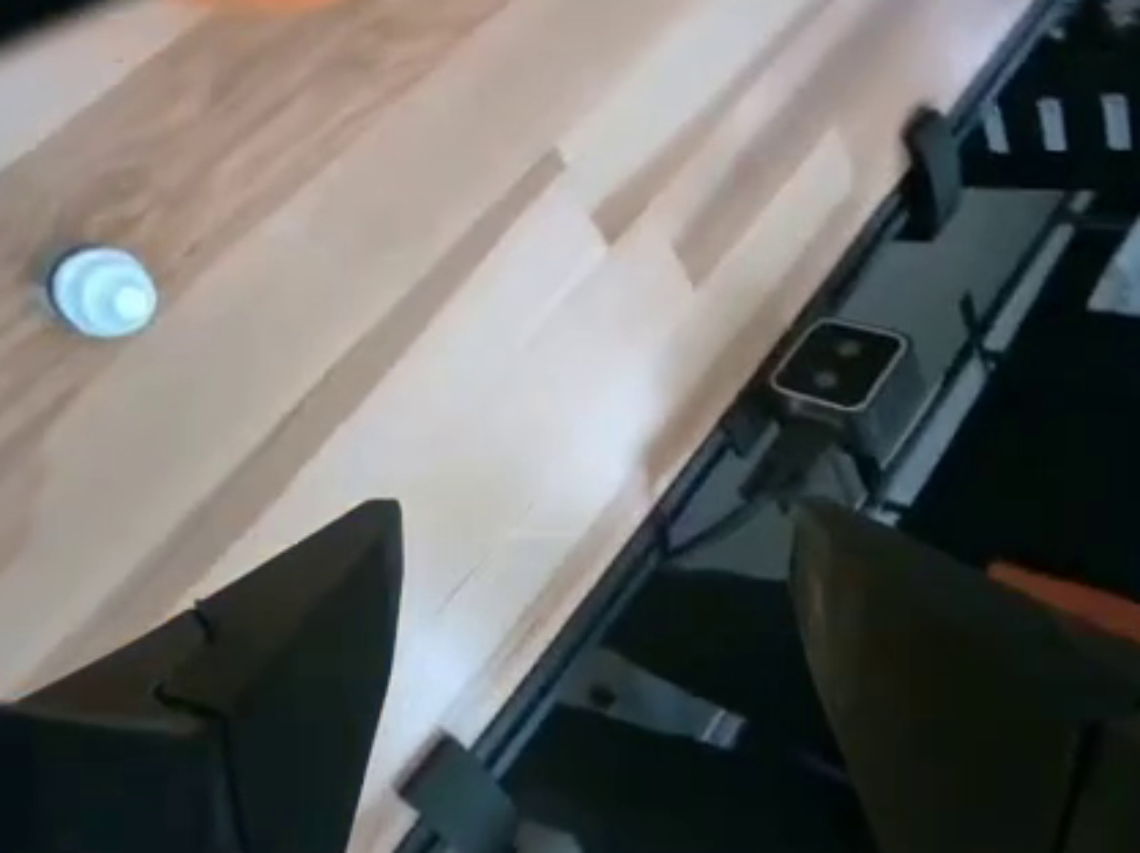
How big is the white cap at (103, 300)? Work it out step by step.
True size ≈ 1.9 cm
Edges: (103, 247), (103, 337)
Apparent size = 337 − 247 = 90 px
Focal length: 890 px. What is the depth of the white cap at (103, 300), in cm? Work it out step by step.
Distance from the camera = focal length × true size ÷ apparent size = 890 × 1.9 ÷ 90 = 18.8 cm
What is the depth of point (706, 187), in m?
0.341
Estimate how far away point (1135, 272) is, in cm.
246.4
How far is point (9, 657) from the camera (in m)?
0.213
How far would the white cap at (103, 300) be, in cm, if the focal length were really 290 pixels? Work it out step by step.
Distance from the camera = focal length × true size ÷ apparent size = 290 × 1.9 ÷ 90 = 6.1 cm
